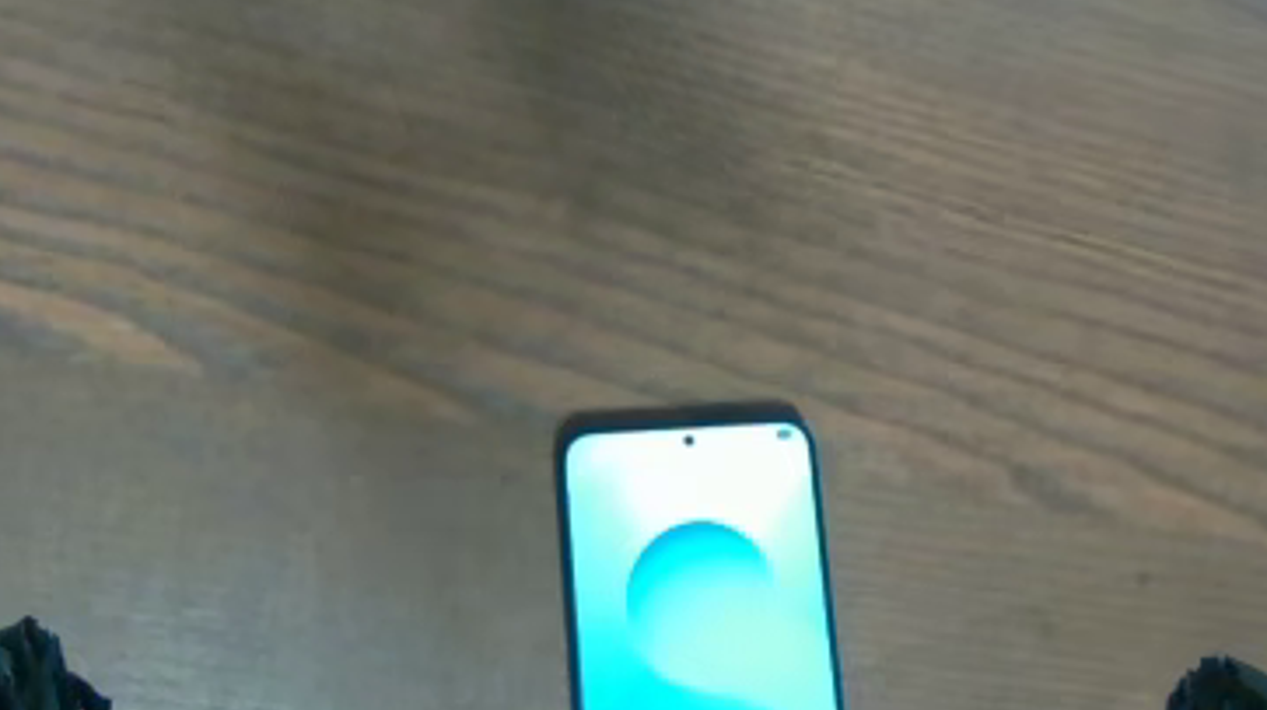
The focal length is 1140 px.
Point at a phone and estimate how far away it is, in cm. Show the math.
Position in the image: (701, 634)
Opposite edges: (574, 690), (836, 673)
Apparent size = √((836 - 574)² + (690 - 673)²) = 263 px
Real size ≈ 7.4 cm
Depth = focal length · real size / apparent size = 1140 · 7.4 / 263 = 32.1 cm
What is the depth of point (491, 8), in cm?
34.7
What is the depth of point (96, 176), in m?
0.309
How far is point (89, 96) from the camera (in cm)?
31.4
